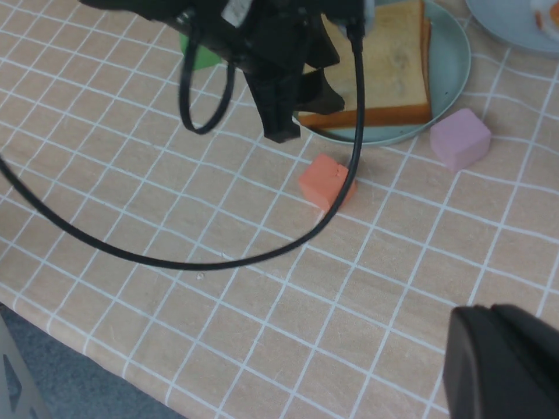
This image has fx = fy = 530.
shallower of the surface at 519,194 and the surface at 136,191: The surface at 519,194
farther of the surface at 76,201 and the surface at 407,391: The surface at 76,201
the surface at 288,259-the surface at 73,181 closer to camera: The surface at 288,259
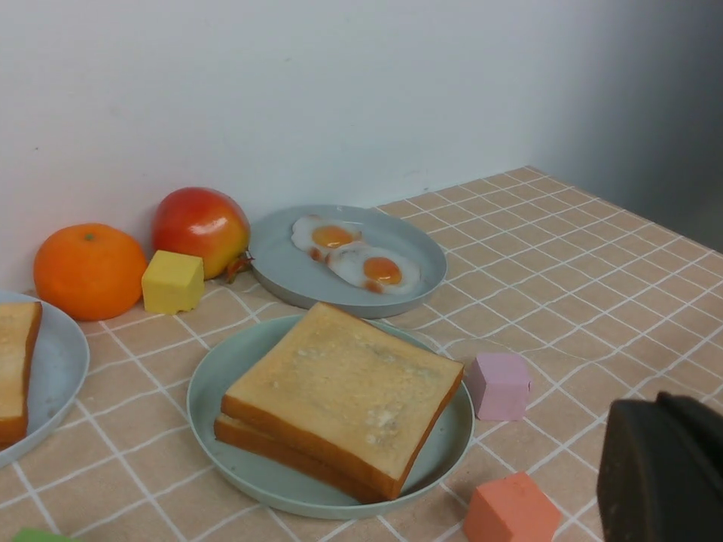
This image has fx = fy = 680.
shallower of the surface at 717,254 and the surface at 570,135: The surface at 717,254
farther of the surface at 663,170 and the surface at 425,439: The surface at 663,170
the surface at 293,211-the surface at 508,196 closer to camera: The surface at 293,211
